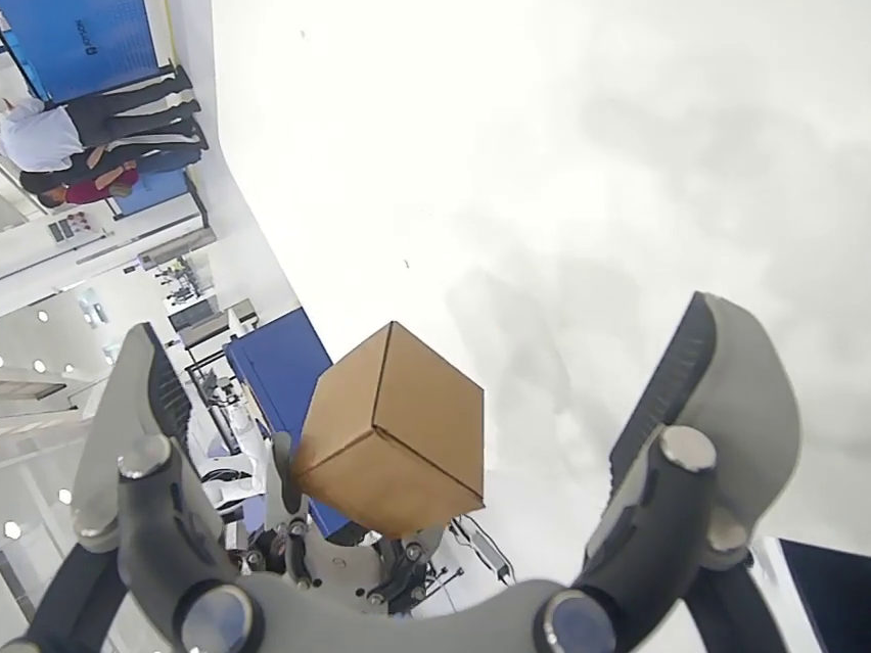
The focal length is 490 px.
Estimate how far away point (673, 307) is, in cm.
21.4
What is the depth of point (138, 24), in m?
3.90
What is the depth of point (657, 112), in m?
0.18
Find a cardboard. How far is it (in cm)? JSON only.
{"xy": [388, 451], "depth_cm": 25.2}
